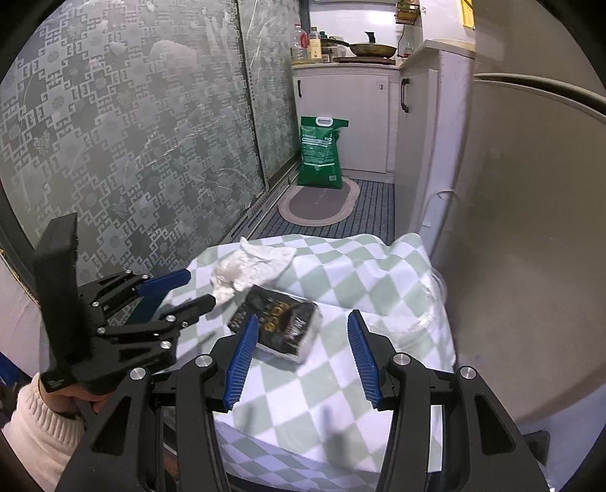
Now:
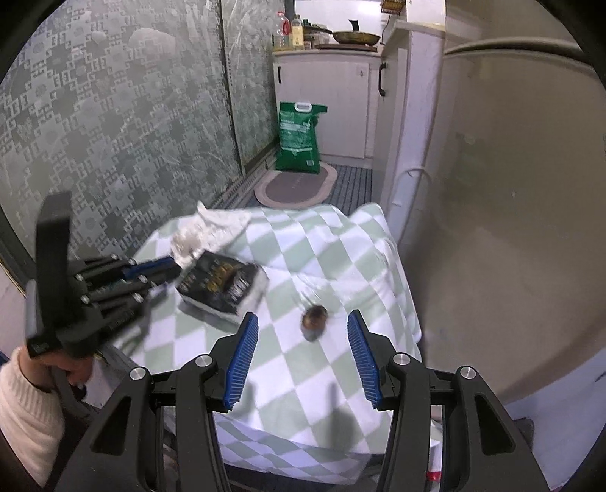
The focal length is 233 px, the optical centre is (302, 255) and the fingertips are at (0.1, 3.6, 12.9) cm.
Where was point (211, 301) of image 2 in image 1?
[270, 342]
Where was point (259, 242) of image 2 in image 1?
[309, 277]
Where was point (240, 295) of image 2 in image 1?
[297, 334]
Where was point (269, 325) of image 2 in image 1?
[325, 362]
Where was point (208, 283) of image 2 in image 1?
[264, 322]
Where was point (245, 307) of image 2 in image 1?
[303, 347]
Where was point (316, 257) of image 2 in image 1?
[367, 293]
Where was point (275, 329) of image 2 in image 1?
[331, 365]
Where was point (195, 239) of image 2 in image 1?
[236, 271]
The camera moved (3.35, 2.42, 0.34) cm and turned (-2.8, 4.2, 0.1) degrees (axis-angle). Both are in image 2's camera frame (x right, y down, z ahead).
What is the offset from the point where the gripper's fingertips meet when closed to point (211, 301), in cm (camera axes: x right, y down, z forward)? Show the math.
Same point in image 1: (270, 342)
Lens distortion: too large to triangulate
Estimated depth ≈ 17.7 cm
Right of the camera ≈ -7.4 cm
Down from the camera ≈ 3.7 cm
Offset = (right, down, depth) - fingertips = (-7.4, 3.7, 17.7) - (0.1, 3.6, 12.9) = (-7.5, 0.1, 4.8) cm
Would the fingertips close on that exact spot? no
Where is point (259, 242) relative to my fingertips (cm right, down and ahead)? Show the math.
Same point in image 1: (309, 277)
Lens distortion: small
Corrected for the turn = (309, 277) rotated by (2.8, -4.2, -0.1) degrees = (292, 266)
Shift in x = 292 - 259 = 33 px
Pixels from centre = 292 - 302 = -10 px
Depth = (focal length × move right - pixels from centre × move ahead) / shift = (233 × 3.35 - (-10) × 0.34) / 33 = (780.55 - (-3.4)) / 33 = 783.95 / 33 = 23.8 cm
Right of the camera = (x - centre x) × depth / focal length = (259 - 302) × 23.8 / 233 = -4.4 cm
Down from the camera = (y - centre y) × depth / focal length = (242 - 255) × 23.8 / 233 = -1.3 cm
Offset = (right, down, depth) - fingertips = (-4.4, -1.3, 23.8) - (0.1, 3.6, 12.9) = (-4.5, -4.9, 10.9) cm
Would the fingertips close on that exact spot? no
